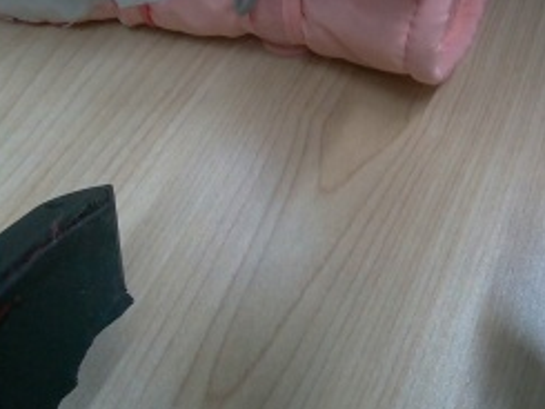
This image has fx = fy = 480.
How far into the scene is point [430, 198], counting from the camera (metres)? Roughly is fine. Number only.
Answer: 0.13
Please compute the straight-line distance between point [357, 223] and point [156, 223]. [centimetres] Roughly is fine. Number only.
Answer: 5
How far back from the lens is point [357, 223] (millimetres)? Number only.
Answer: 125
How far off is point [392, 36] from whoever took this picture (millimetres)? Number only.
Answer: 128
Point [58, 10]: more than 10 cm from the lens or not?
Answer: Yes
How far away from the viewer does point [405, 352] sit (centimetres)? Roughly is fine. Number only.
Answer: 11
